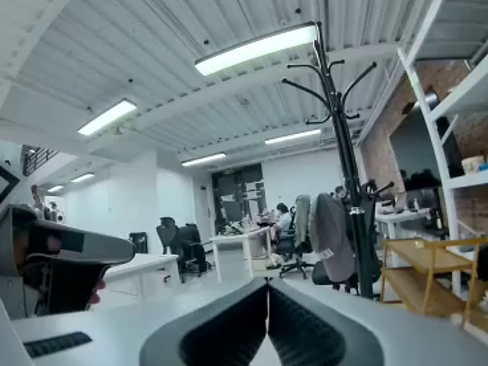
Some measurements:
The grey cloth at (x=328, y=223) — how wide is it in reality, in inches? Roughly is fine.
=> 5 in
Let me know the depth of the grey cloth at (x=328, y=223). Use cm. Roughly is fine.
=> 62 cm
